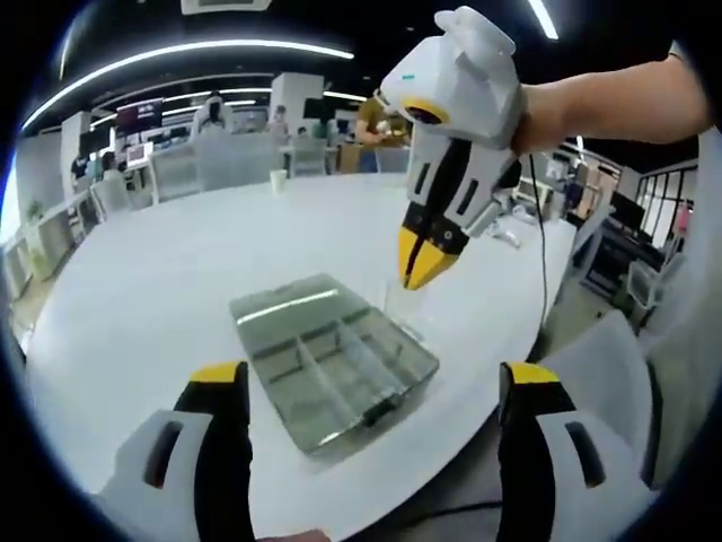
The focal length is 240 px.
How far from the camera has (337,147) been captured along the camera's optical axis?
3.920 m

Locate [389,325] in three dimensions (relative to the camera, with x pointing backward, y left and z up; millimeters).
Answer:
(-279, -22, -74)

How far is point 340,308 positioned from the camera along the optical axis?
30.9 centimetres

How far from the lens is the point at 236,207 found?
2.313ft

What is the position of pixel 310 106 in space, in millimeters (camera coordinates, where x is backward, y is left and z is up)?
(-3138, 963, 2485)

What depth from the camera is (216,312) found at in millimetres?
305

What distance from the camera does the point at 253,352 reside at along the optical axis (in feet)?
0.730

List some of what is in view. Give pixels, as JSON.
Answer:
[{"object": "white tabletop", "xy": [147, 282]}, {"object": "open clear fixture box", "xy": [335, 359]}]

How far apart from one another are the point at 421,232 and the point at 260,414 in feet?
0.780

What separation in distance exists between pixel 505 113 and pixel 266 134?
1316 millimetres

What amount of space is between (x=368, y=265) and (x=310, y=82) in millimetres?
5039

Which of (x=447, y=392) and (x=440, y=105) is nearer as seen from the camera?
(x=440, y=105)

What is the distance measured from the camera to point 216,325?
283 mm

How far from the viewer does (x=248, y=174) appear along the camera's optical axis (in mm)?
1079

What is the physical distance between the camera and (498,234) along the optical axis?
70.0 cm

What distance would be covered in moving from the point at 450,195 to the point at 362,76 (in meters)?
5.421

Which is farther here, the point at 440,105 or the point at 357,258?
the point at 357,258
